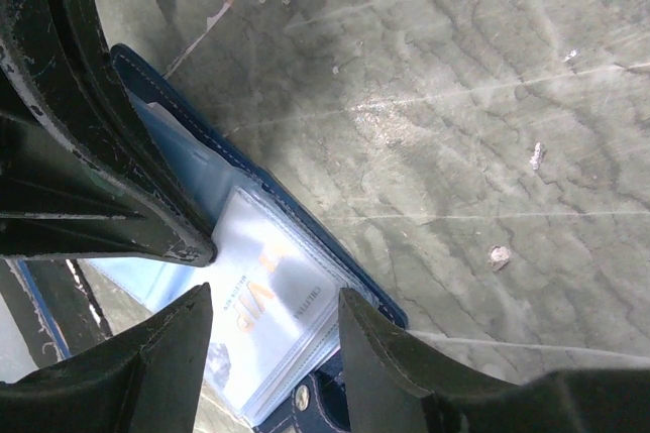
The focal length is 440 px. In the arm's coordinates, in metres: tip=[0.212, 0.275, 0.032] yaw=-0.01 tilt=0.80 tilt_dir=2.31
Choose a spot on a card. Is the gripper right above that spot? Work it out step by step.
Card: at (279, 257)
Where the gripper would land: (288, 286)
Offset right in the image: about -0.004 m
Offset up in the image: about 0.009 m
Image right, in the arm's axes = (cos(yaw), sin(yaw)) = (cos(-0.01), sin(-0.01)) = (1.000, -0.010)
Image up, in the arm's axes = (-sin(yaw), cos(yaw)) = (0.010, 1.000)
Move = offset right * image right + offset up * image up = -0.004 * (1.000, -0.010) + 0.009 * (0.010, 1.000) = (-0.004, 0.009) m
New position = tip + move = (0.212, 0.275) + (-0.004, 0.009) = (0.208, 0.284) m
Distance to move = sqrt((-0.004)^2 + 0.009^2) = 0.010 m
Lined up (within 0.02 m)? 0.010 < 0.02, so yes
